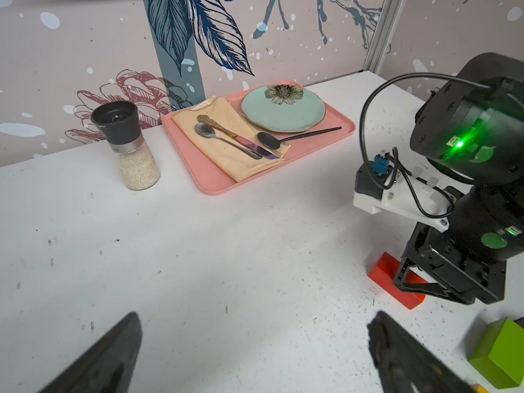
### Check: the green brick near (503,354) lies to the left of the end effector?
no

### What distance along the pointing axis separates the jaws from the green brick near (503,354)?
Estimated 0.083 m.

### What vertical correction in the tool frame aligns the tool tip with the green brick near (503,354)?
The gripper should go 0.167 m down.

